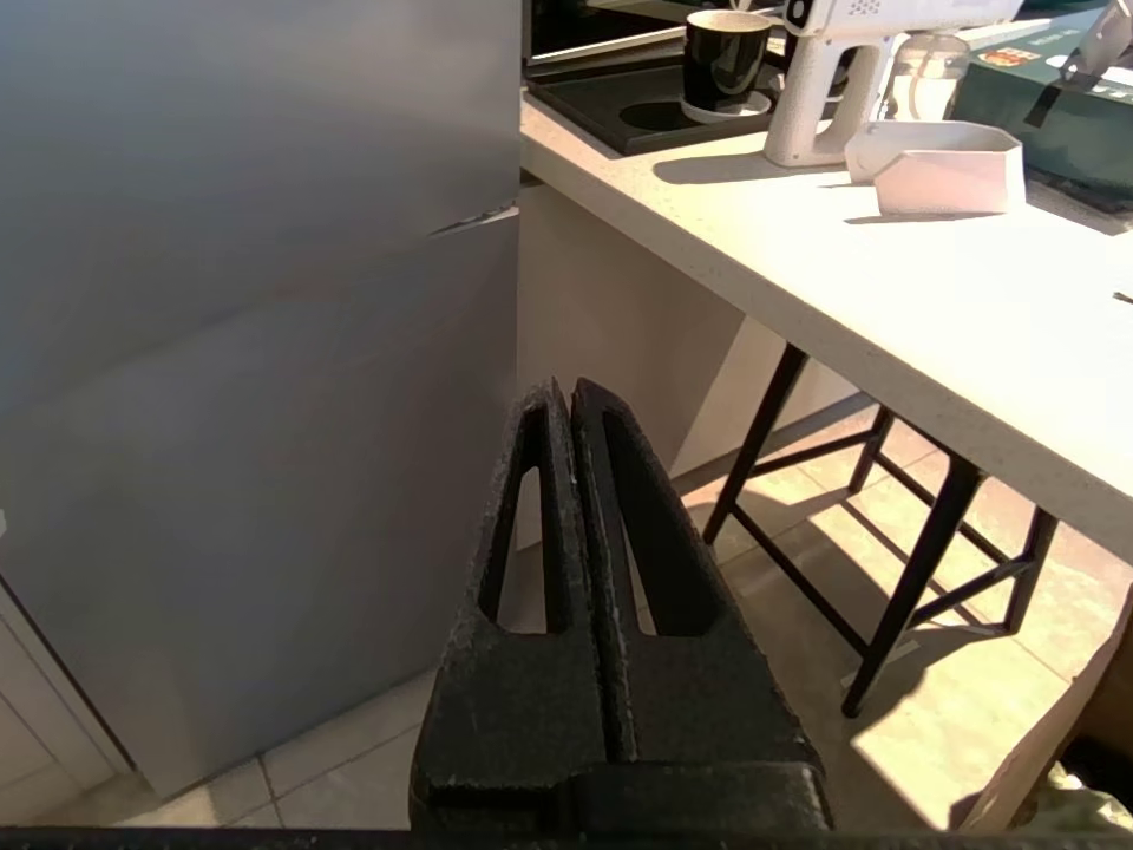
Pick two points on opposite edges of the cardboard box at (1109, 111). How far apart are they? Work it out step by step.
Physical size ≈ 14.0 cm
Edges: (1085, 185), (1129, 51)
Size in pixels = sqrt((1129 - 1085)^2 + (185 - 51)^2) = 141 px
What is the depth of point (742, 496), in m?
1.631
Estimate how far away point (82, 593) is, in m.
0.849
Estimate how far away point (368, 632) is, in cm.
116.9
